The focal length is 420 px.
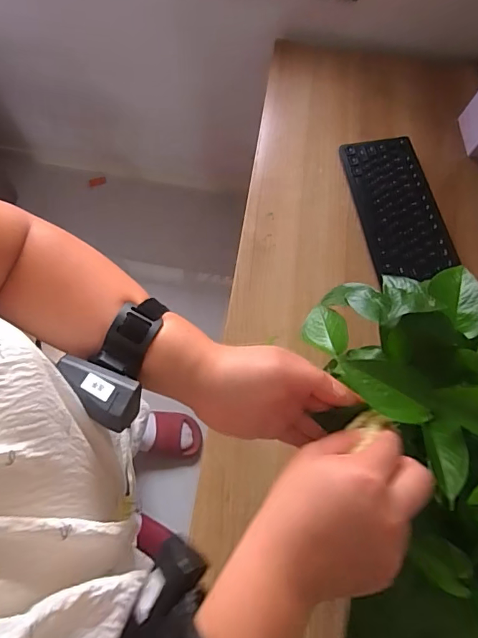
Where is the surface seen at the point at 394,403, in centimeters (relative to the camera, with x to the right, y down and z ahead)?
(12.4, 5.8, 37.9)

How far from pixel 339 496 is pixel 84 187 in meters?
1.527

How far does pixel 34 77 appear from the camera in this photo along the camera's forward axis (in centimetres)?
105.0

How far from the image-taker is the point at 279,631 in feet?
0.998

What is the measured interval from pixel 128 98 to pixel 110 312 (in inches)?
39.17

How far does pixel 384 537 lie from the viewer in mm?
312

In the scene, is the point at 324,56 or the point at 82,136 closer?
the point at 324,56

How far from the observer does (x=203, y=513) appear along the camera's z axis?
0.597 metres

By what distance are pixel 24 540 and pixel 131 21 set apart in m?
1.026

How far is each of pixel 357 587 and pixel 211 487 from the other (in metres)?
0.305

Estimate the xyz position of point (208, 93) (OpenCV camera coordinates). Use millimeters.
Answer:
(-85, -628, 1052)

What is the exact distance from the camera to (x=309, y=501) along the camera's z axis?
0.315 m

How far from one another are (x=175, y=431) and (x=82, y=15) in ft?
3.659

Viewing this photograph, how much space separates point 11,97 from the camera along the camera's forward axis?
113.8cm

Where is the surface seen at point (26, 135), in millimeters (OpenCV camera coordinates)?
(-735, -634, 1311)

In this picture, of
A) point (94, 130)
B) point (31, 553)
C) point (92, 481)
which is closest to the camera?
point (31, 553)

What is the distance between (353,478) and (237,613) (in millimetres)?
102

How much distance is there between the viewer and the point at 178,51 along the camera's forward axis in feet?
3.039

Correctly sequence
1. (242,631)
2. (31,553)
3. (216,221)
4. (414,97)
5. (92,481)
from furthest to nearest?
(216,221)
(414,97)
(92,481)
(242,631)
(31,553)

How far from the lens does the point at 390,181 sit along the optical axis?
72.1 cm

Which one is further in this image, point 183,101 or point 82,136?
point 82,136

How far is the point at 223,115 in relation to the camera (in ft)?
3.698
